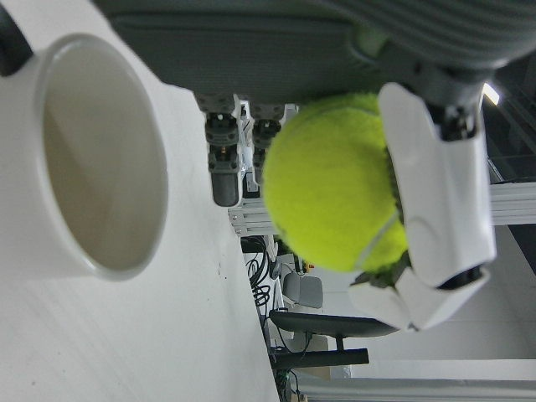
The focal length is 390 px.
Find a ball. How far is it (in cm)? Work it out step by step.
Position in the image: (335, 183)
Edge pixels: (310, 103), (346, 272)
Span in the image = √((346 - 310)² + (272 - 103)²) = 173 px
Real span ≈ 5.2 cm
Distance = focal length × real span / span in the image = 390 × 5.2 / 173 = 11.7 cm
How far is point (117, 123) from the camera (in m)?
0.192
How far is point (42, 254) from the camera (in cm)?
12.8
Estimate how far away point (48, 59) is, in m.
0.119
